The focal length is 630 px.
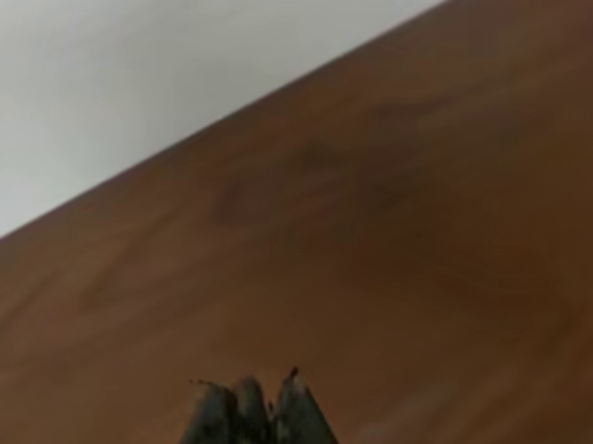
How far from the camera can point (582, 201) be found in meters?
0.506

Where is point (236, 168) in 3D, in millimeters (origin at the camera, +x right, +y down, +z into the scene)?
(-55, -48, 564)

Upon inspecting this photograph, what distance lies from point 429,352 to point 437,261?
0.073 meters

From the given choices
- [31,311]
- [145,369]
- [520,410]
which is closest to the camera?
[520,410]

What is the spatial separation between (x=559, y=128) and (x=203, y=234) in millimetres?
311

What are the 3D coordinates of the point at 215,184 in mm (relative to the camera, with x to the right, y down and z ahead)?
(-74, -34, 561)

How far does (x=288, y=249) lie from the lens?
1.718 feet

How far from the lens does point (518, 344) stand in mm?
466

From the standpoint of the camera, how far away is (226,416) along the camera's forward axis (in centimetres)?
8.1

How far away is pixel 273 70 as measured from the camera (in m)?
0.563

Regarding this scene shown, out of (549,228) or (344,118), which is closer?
(549,228)

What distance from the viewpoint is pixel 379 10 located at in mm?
565

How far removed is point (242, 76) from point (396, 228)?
0.616 ft

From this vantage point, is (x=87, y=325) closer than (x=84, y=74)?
No

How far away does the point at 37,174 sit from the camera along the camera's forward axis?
0.526 metres

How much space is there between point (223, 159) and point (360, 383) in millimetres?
233

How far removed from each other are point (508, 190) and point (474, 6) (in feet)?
0.642

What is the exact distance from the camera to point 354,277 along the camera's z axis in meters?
0.506

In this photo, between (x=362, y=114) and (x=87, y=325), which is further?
(x=362, y=114)

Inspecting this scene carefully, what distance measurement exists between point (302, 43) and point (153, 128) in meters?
0.151

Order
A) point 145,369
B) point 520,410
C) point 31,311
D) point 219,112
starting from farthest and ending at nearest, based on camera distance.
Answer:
point 219,112, point 31,311, point 145,369, point 520,410

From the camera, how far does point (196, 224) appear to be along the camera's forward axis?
1.790 ft

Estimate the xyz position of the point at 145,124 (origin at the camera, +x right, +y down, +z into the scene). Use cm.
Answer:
(-13.2, -8.6, 54.0)
